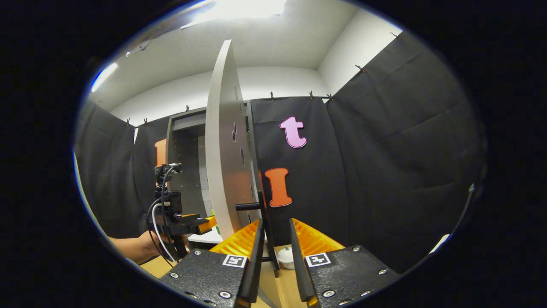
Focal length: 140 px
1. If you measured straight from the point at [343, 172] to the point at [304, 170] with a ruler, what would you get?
36.2 centimeters
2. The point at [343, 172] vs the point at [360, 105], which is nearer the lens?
the point at [360, 105]
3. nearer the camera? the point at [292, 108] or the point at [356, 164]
the point at [356, 164]
